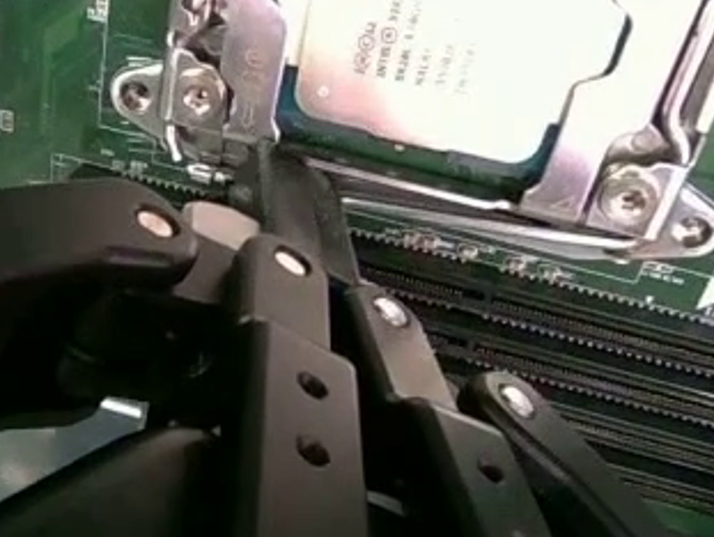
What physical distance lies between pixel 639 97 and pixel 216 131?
0.213 ft

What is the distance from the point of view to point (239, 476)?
0.245 feet

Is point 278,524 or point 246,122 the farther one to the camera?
point 246,122

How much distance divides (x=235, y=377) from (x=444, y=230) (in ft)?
0.247

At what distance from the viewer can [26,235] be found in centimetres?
9.2

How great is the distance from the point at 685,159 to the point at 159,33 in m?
0.085

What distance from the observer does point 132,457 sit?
80 millimetres

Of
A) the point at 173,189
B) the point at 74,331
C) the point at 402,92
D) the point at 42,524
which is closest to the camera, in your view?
the point at 42,524

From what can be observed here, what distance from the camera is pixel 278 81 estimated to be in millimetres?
143

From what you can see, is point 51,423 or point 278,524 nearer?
point 278,524

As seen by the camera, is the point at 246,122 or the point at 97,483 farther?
the point at 246,122

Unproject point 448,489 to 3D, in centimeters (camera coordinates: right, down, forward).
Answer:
(0.9, 2.1, 9.0)

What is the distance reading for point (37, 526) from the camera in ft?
0.222

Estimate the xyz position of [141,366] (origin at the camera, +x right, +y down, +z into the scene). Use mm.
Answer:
(-26, 12, 107)

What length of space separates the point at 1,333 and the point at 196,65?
0.069 m

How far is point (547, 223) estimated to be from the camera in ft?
0.505

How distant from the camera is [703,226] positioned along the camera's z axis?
0.507 ft

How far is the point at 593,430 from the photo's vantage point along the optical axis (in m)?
0.174

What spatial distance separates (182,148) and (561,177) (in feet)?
0.203

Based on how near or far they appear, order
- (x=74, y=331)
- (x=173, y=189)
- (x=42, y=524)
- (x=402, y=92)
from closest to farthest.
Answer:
(x=42, y=524), (x=74, y=331), (x=402, y=92), (x=173, y=189)

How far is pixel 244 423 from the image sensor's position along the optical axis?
0.268 feet

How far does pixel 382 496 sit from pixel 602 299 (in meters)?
0.078

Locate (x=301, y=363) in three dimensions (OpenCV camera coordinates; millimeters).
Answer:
(-6, 10, 94)
